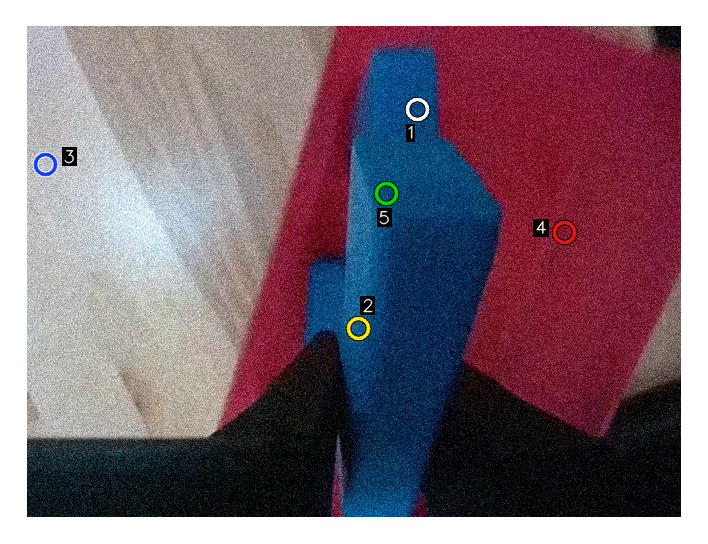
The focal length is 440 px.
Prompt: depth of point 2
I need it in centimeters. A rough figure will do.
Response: 7

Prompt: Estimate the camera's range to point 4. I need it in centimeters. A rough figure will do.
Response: 20

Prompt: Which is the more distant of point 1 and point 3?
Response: point 3

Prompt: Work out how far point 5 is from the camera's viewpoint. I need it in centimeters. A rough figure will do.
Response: 6

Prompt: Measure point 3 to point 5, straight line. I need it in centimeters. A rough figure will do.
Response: 19

